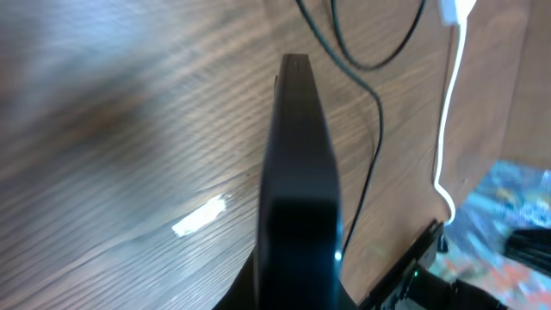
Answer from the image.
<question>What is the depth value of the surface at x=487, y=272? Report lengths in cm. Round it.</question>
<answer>110 cm.</answer>
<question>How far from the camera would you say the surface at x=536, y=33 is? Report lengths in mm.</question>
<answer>648 mm.</answer>
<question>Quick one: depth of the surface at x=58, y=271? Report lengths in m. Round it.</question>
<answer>0.18 m.</answer>
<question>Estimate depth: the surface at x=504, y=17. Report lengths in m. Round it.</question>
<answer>0.55 m.</answer>
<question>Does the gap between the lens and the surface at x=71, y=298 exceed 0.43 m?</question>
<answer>No.</answer>
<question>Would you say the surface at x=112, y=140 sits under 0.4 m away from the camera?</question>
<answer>Yes.</answer>
